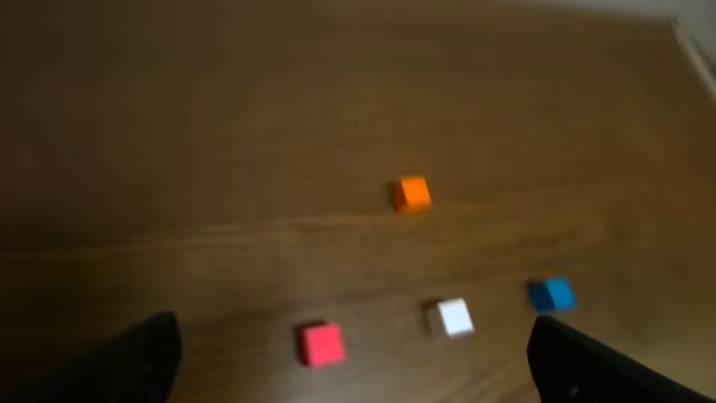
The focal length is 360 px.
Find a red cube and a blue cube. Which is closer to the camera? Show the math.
Red cube: at (324, 350), depth ≈ 28.1 cm
Blue cube: at (550, 292), depth ≈ 35.6 cm
Compare the depths: 28.1 < 35.6
Closer to the camera: red cube
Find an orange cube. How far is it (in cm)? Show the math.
Pixel: (411, 197)
Edge pixels: (412, 176), (412, 213)
Apparent size = 213 - 176 = 37 px
Physical size ≈ 3.8 cm
Distance from the camera = focal length × physical size / apparent size = 360 × 3.8 / 37 = 37.0 cm
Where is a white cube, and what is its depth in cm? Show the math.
Pixel: (449, 315)
Edge pixels: (431, 324), (469, 314)
Apparent size = √((469 - 431)² + (324 - 314)²) = 39 px
Physical size ≈ 3.3 cm
Distance from the camera = focal length × physical size / apparent size = 360 × 3.3 / 39 = 30.5 cm
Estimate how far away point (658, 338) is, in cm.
38.8
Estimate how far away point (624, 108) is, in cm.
60.1
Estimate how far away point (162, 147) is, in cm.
33.9
